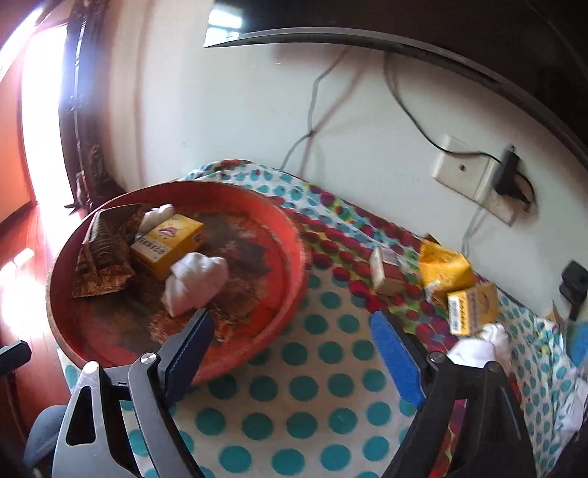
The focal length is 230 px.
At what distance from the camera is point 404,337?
8.3 cm

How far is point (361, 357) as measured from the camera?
196 millimetres

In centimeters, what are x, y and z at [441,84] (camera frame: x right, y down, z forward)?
(24.4, -27.3, 23.7)

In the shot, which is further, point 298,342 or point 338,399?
point 298,342

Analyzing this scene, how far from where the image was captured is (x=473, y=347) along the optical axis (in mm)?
160

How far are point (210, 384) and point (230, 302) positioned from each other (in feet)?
0.29

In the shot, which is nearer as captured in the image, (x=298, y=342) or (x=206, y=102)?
(x=298, y=342)

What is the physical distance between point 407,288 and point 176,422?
0.30 meters

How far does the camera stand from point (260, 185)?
0.44 meters

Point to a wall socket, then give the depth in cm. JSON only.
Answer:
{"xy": [467, 173], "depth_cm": 28.1}

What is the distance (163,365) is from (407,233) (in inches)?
15.53

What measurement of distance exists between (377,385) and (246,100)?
1.974ft

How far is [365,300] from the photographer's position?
254mm

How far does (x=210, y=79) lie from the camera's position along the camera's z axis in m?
0.48

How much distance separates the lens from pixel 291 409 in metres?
0.15

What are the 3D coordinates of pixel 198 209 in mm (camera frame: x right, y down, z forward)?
(-156, -67, 347)

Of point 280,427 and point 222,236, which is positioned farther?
point 222,236

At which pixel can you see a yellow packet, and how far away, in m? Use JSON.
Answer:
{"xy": [445, 268], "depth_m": 0.256}

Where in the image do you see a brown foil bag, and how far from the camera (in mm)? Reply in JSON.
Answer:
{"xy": [105, 250], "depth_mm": 170}

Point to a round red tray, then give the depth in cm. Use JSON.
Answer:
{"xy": [290, 235], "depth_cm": 28.2}

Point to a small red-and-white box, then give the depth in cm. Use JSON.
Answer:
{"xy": [386, 270], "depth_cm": 25.6}

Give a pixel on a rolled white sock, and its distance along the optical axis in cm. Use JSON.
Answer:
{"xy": [195, 281], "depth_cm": 19.0}

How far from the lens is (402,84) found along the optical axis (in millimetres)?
277
